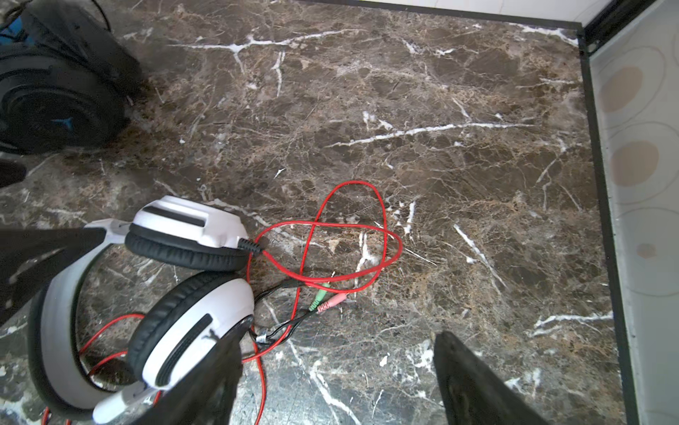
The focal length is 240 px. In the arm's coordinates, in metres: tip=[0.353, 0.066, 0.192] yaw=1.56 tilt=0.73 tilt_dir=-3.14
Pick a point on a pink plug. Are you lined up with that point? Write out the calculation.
Pink plug: pixel (340, 297)
Where the gripper would land if it went straight down: (339, 301)
Gap right in the image: about 0.002 m
Gap up in the image: about 0.005 m
Image right, in the arm's axes = (cos(yaw), sin(yaw)) = (cos(1.56), sin(1.56)) = (0.011, 1.000)
Image up, in the arm's axes = (-sin(yaw), cos(yaw)) = (-1.000, 0.011)
Move = gap right * image right + gap up * image up = 0.002 * (0.011, 1.000) + 0.005 * (-1.000, 0.011) = (-0.005, 0.002) m
Goal = tip + move = (0.353, 0.066) + (-0.005, 0.002) = (0.348, 0.068) m
Length of the move = sqrt((-0.005)^2 + 0.002^2) = 0.005 m
Lined up (within 0.02 m)? 0.005 < 0.02, so yes
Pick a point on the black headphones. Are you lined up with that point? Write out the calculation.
Black headphones: pixel (69, 74)
Where the gripper would land if it went straight down: (339, 301)
Gap right in the image: about -0.272 m
Gap up in the image: about 0.214 m
Image right, in the arm's axes = (cos(yaw), sin(yaw)) = (cos(1.56), sin(1.56)) = (0.011, 1.000)
Image up, in the arm's axes = (-sin(yaw), cos(yaw)) = (-1.000, 0.011)
Move = gap right * image right + gap up * image up = -0.272 * (0.011, 1.000) + 0.214 * (-1.000, 0.011) = (-0.217, -0.270) m
Goal = tip + move = (0.353, 0.066) + (-0.217, -0.270) = (0.136, -0.204) m
Length of the move = sqrt((-0.217)^2 + (-0.270)^2) = 0.346 m
Lined up (within 0.02 m)? 0.346 >= 0.02, so no
